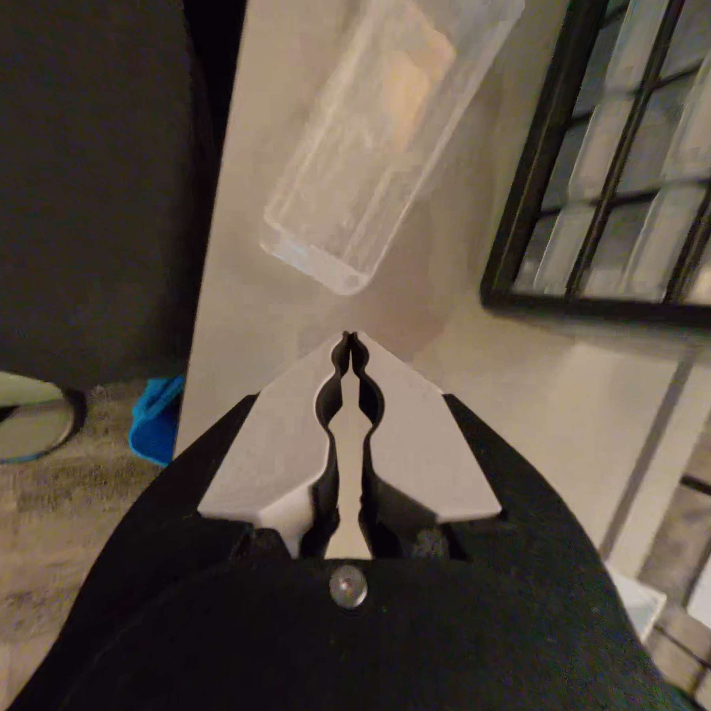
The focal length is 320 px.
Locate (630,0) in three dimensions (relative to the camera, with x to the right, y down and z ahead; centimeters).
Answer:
(16.0, -20.7, 19.6)

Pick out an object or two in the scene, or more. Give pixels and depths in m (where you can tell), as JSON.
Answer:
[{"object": "clear plastic drawer", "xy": [387, 141]}, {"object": "pale bench", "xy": [486, 396], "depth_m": 0.280}]

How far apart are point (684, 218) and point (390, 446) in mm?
187

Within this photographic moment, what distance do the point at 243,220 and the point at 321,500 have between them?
15.0cm

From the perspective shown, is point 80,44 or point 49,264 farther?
point 49,264

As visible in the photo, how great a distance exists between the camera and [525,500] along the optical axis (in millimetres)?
66

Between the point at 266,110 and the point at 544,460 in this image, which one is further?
the point at 544,460

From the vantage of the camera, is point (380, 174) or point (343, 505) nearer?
point (380, 174)

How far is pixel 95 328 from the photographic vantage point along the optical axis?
0.18 m

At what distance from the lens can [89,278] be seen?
0.17 meters

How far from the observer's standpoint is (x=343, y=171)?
0.607 feet

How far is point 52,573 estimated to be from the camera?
0.75m

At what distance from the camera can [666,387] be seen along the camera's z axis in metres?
0.43

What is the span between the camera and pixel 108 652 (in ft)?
0.13

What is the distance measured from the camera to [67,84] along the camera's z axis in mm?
135

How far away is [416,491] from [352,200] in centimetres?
17.3

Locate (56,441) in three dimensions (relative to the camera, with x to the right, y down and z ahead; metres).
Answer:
(-0.641, 0.184, 0.669)

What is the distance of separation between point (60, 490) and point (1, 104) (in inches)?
35.78
